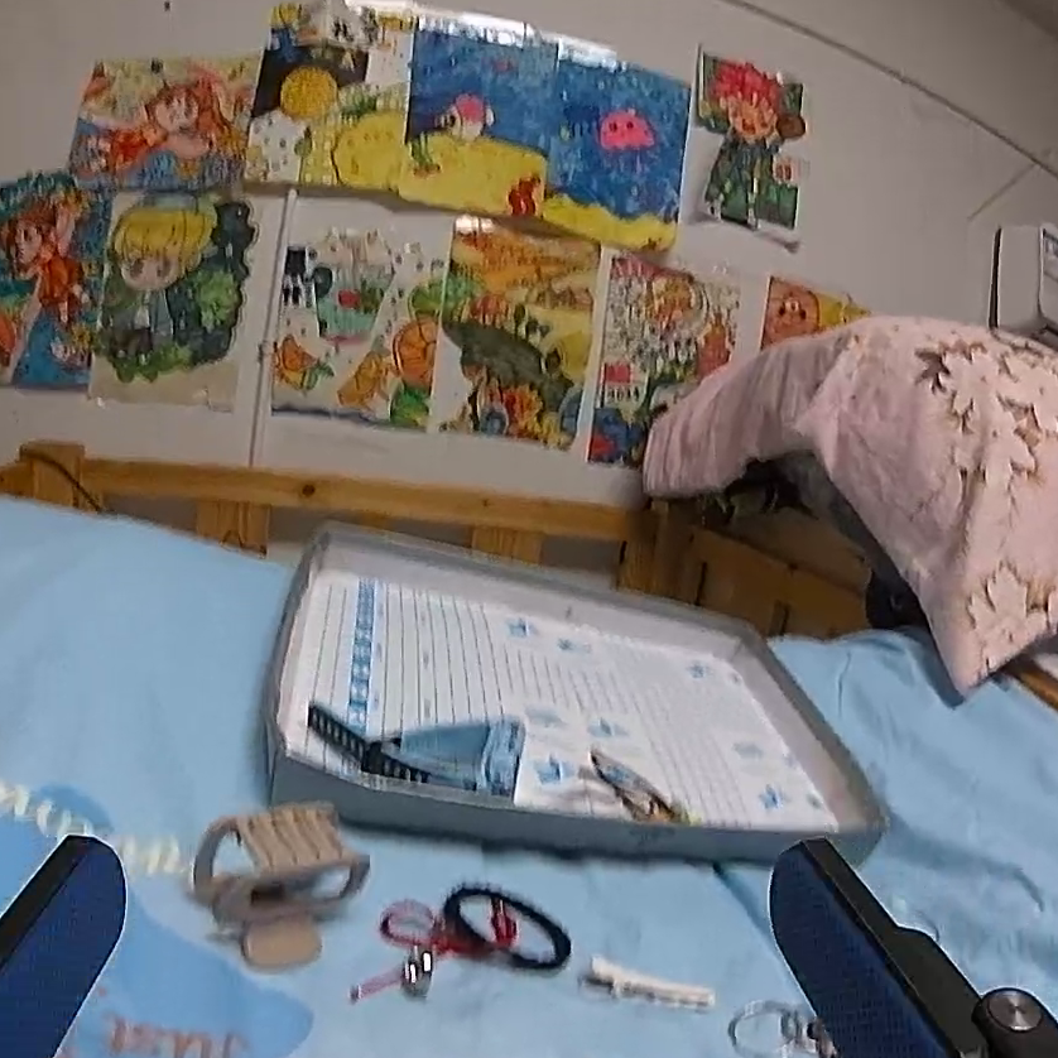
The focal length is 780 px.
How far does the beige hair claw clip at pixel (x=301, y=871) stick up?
2 inches.
